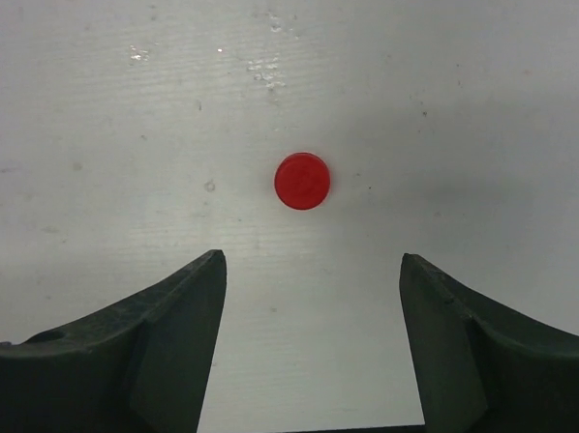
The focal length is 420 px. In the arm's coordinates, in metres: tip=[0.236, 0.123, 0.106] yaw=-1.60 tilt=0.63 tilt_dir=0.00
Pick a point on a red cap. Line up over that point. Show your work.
Red cap: pixel (301, 174)
Going straight down, the gripper lands at: (317, 199)
Error right in the image ≈ -0.009 m
Error up in the image ≈ 0.014 m
Image right, in the arm's axes = (cos(yaw), sin(yaw)) = (cos(-1.60), sin(-1.60)) = (-0.029, -1.000)
Image up, in the arm's axes = (-sin(yaw), cos(yaw)) = (1.000, -0.029)
Move = error right × image right + error up × image up = -0.009 × (-0.029, -1.000) + 0.014 × (1.000, -0.029) = (0.014, 0.009) m
Target = tip + move = (0.236, 0.123) + (0.014, 0.009) = (0.250, 0.132) m
Distance to move = √(0.014² + 0.009²) = 0.017 m
Lined up before the move (within 0.02 m)? 0.017 < 0.02, so yes
